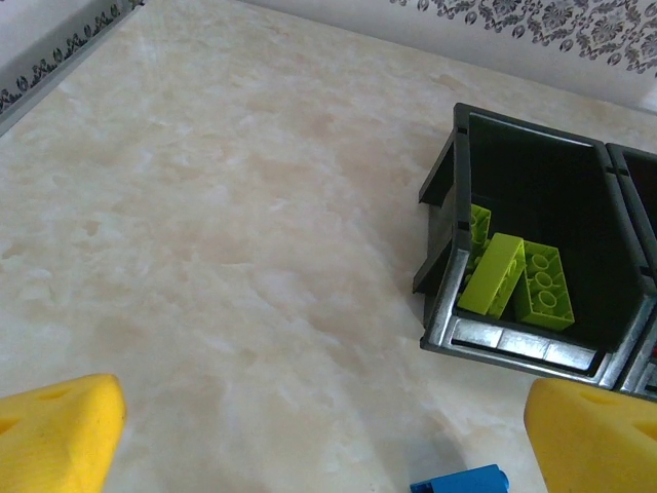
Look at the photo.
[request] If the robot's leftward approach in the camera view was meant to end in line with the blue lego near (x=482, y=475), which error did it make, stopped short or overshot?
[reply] overshot
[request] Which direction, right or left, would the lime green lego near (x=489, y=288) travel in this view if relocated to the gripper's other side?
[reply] left
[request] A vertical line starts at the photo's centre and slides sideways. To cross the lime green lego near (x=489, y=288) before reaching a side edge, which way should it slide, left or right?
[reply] right
